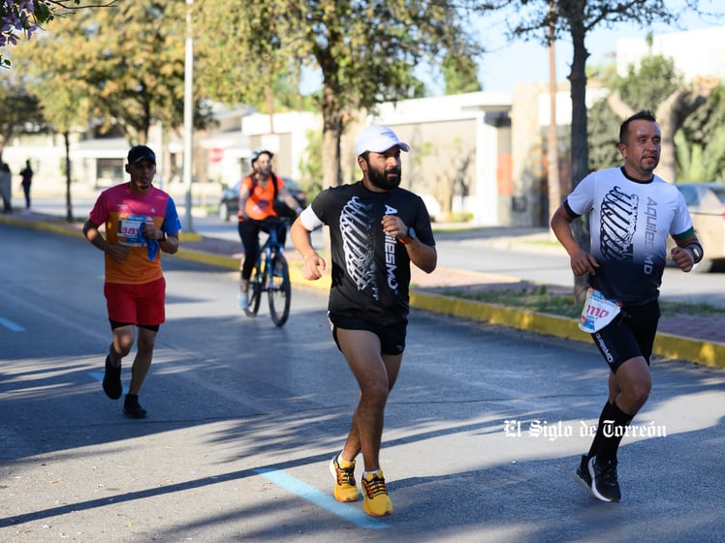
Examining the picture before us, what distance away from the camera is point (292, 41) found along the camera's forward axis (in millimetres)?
21670

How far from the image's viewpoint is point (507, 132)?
139 ft

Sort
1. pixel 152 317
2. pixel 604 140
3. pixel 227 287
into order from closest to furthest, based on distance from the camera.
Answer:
pixel 152 317 → pixel 227 287 → pixel 604 140

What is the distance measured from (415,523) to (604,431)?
3.78ft

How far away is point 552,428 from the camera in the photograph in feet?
27.7

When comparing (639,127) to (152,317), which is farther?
(152,317)

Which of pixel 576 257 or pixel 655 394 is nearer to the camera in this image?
pixel 576 257

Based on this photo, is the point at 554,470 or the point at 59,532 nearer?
the point at 59,532

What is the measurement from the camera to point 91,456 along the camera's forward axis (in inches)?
299

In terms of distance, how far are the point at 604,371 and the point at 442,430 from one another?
3142 millimetres

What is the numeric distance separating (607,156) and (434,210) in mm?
7284

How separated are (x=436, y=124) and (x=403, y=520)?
40.2m

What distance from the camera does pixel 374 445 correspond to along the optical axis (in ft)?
20.3

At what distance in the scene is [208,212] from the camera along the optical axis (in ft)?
171

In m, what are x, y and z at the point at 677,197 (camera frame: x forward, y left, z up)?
(6.56, -1.57, 0.37)

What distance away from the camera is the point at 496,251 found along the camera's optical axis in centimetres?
2905

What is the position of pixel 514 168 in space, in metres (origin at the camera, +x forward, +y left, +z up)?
(41.48, -4.79, 3.24)

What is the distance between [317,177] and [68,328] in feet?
124

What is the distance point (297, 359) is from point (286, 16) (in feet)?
38.2

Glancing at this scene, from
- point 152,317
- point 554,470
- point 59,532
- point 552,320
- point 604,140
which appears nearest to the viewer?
point 59,532

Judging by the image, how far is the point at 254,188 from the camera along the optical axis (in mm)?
14303

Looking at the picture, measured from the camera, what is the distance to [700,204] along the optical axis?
861 inches

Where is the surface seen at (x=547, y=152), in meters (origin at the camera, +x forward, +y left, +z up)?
(40.07, -5.63, 3.64)
